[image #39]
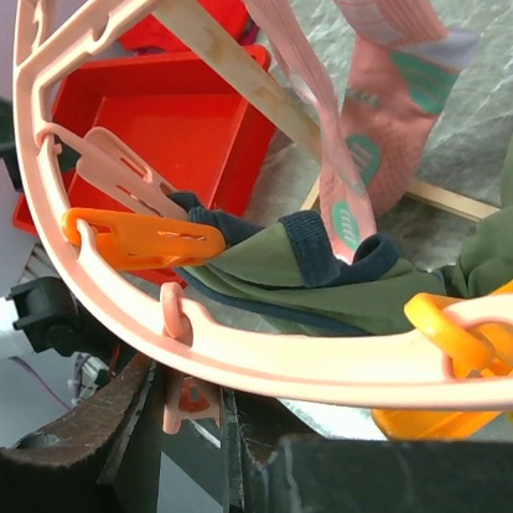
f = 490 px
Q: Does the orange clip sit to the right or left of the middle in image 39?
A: left
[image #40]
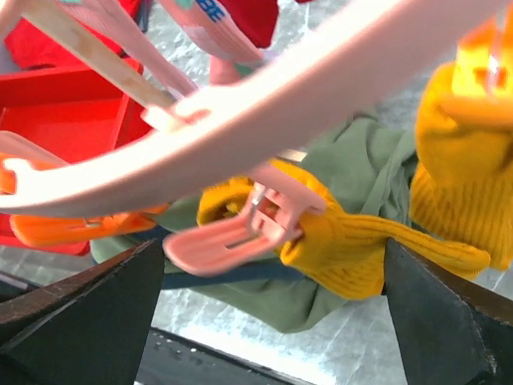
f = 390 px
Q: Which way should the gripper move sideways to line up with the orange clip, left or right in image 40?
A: right
